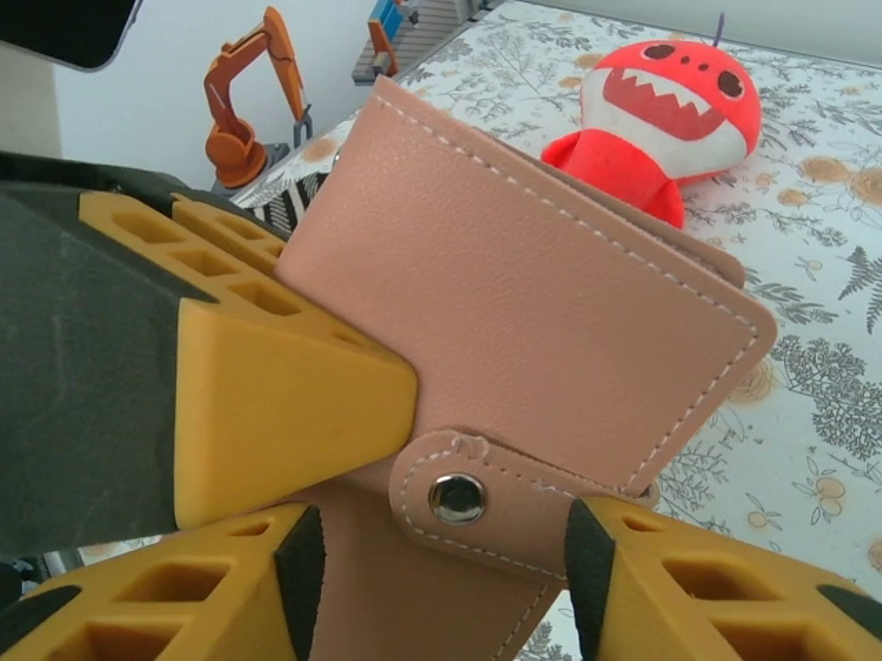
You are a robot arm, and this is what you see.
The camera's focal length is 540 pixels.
Prompt: Tell me the sideways offset of the holder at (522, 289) relative to the end effector. (Unit: inches)
Response: 0.5 in to the right, more or less.

Prompt: From the fingertips, how far forward (along the gripper axis) is the holder (inches)?
Response: Approx. 0.4 in.

Prompt: Give the up/down error between the gripper's forward axis and the holder, measured in the wrist camera view. (Unit: inches)
Response: Move 1.6 in up.

Prompt: Estimate the distance from the fingertips to the metal stud. (Unit: inches)
Response: Something like 0.3 in.

